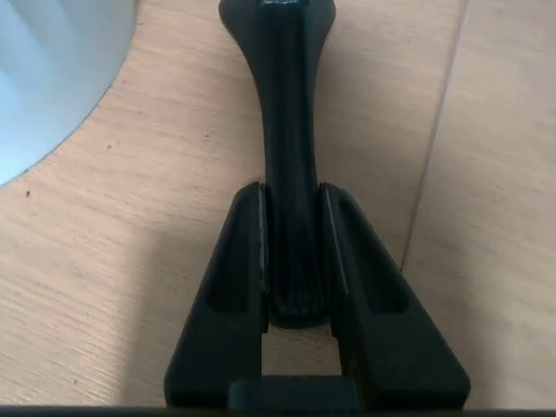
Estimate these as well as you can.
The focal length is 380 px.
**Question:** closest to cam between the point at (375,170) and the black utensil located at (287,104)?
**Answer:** The black utensil located at (287,104) is in front.

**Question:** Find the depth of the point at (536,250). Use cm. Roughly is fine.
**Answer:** Approximately 14 centimetres.

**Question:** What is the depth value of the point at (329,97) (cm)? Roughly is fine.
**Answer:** The depth is 16 centimetres.

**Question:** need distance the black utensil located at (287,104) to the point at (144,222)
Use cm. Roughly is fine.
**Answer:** approx 7 centimetres

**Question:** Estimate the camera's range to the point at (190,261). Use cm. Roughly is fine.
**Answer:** The point at (190,261) sits about 14 centimetres away.

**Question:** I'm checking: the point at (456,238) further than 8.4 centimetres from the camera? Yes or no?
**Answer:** yes

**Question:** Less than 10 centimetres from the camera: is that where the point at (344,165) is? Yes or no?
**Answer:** no

